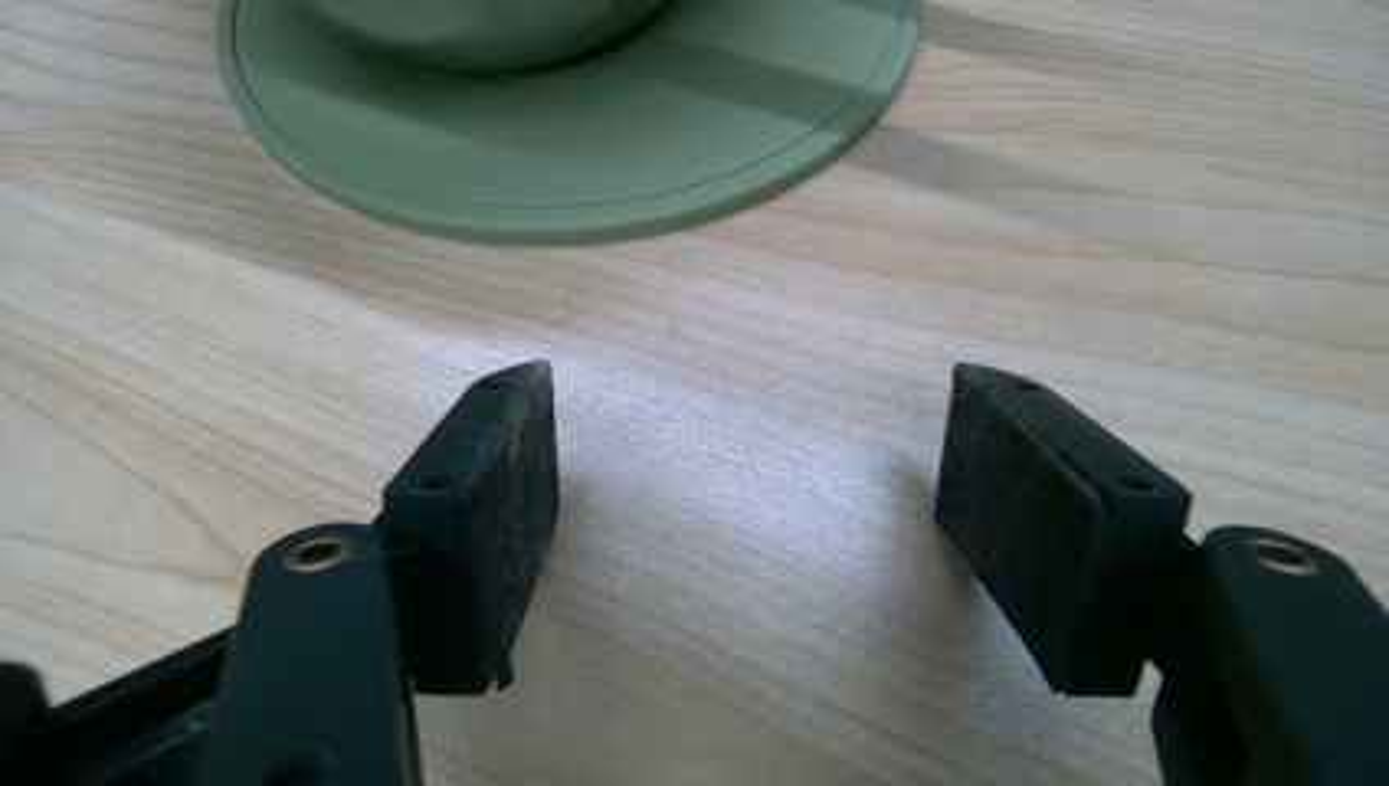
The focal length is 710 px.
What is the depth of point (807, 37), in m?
0.15
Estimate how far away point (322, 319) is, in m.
0.12
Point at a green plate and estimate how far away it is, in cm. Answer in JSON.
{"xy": [620, 145], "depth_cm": 13.8}
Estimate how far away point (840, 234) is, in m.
0.13
